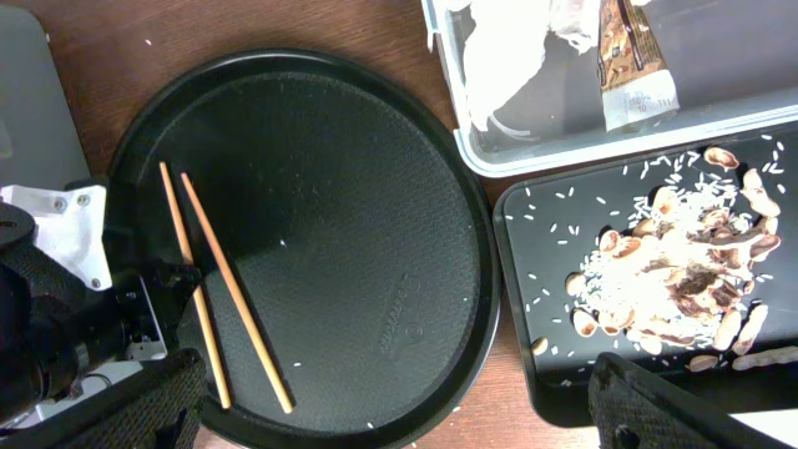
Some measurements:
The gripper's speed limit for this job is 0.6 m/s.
### Advance the TCP 20 centimetres along its approach direction: would it remain short of the brown wrapper located at column 630, row 69? Answer yes or no.
no

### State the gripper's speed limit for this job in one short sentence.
The gripper's speed limit is 0.6 m/s.

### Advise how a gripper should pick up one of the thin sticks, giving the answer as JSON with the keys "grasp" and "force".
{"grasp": "pinch across the stick near its middle", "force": "gentle"}

### How far ahead, along the approach direction, is the black rectangular tray located at column 549, row 362 from the gripper fingers?
18.0 centimetres from the fingertips.

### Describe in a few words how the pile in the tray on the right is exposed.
Overexposed, with washed-out highlights

### Do I correct left or right to get aligned with the brown wrapper located at column 630, row 69?
Should be right.

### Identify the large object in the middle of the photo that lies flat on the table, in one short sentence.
It is a round black tray.

